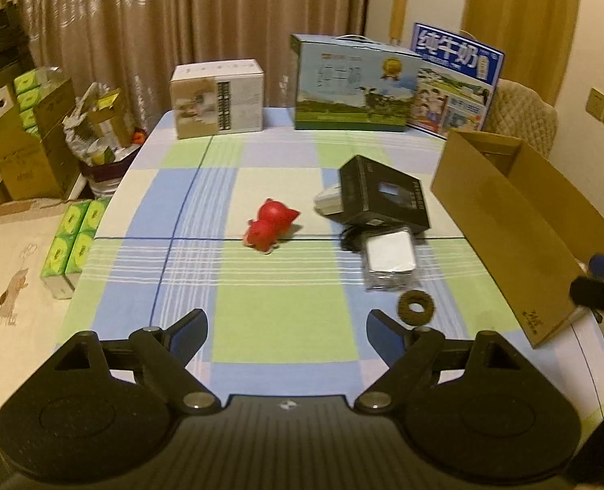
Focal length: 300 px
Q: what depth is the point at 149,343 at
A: 8.2 cm
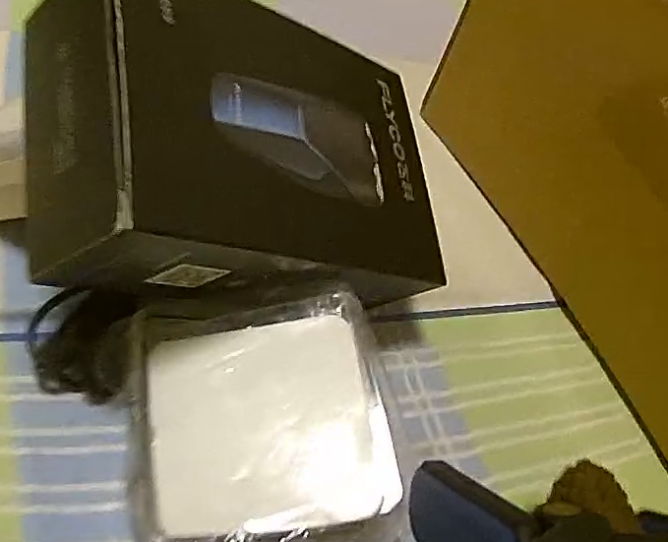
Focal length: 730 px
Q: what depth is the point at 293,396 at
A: 18.2 cm
